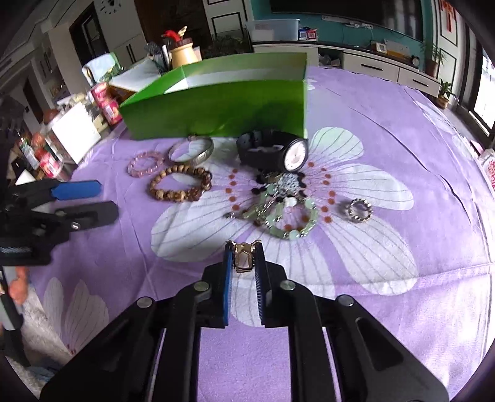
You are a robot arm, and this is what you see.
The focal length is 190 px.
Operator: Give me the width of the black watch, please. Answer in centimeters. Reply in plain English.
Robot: Best guess: 6.8 cm.
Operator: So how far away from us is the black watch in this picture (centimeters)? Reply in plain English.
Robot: The depth is 15.8 cm.
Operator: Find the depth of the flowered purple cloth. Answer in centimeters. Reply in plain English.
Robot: It's 21.1 cm away.
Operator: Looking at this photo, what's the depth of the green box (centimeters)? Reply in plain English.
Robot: Looks like 17.8 cm.
